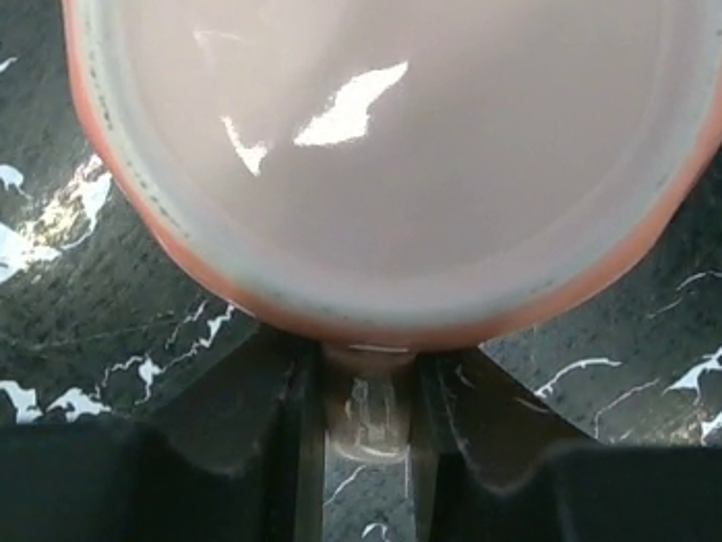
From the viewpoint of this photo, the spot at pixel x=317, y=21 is 86 mm away.
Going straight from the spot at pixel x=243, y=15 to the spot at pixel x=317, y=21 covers 8 mm.
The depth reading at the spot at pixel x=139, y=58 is 89 mm.
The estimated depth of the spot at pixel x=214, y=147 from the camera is 90 mm.
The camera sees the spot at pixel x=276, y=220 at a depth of 91 mm.
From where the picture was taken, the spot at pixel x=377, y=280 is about 93 mm away.
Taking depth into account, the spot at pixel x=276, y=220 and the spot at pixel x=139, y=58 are 23 mm apart.
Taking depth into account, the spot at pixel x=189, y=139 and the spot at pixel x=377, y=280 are 27 mm apart.
